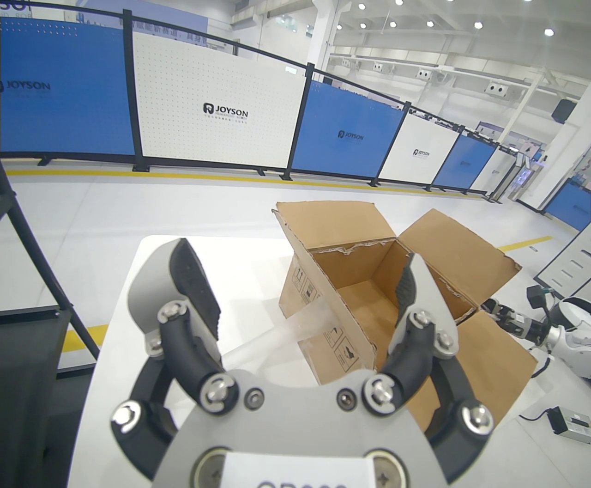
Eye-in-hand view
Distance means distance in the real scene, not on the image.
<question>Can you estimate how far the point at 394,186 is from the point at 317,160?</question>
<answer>Somewhere around 1.53 m.</answer>
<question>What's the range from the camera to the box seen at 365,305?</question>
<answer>0.56 m or so.</answer>
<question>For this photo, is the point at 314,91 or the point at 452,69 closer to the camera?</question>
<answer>The point at 314,91 is the nearer one.</answer>
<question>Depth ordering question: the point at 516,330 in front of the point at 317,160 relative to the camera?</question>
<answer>yes</answer>
